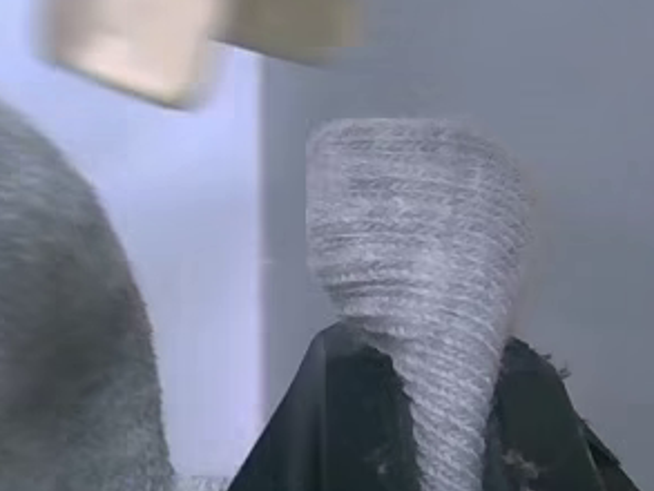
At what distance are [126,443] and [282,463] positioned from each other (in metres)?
0.03

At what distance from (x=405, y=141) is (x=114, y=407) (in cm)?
3.9

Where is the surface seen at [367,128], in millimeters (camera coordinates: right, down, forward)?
(4, -11, 88)

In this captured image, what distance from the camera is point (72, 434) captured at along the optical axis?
8.4 cm

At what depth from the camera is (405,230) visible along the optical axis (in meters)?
0.08

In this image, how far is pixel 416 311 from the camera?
0.258 ft

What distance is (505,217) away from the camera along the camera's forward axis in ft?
0.27

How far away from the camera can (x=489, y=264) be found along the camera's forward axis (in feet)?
0.26

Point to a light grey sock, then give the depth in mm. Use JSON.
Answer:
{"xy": [418, 242], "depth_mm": 81}

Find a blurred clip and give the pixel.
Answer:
(195, 10)

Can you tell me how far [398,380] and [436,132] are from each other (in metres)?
0.03

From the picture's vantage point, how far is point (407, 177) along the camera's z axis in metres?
0.09

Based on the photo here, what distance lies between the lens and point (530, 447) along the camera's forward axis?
6.9 cm

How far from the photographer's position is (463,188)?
8.3 centimetres

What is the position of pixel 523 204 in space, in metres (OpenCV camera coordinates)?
(0.018, -0.004, 0.082)
